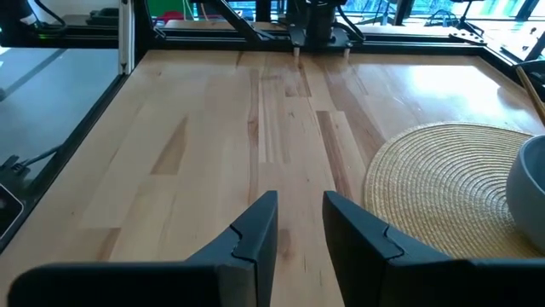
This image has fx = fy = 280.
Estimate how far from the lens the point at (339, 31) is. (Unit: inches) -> 23.8
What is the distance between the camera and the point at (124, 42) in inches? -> 19.5
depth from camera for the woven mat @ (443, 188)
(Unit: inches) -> 12.6
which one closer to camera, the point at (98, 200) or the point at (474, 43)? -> point at (98, 200)
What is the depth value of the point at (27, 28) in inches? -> 22.4
